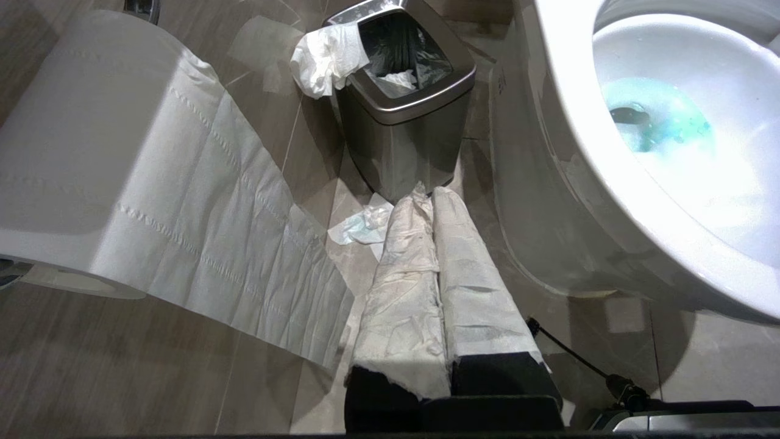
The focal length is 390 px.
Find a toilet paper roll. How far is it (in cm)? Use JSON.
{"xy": [147, 205], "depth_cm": 15.4}
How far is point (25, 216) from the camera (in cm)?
13.0
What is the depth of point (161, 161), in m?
0.159
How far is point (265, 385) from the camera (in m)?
0.541
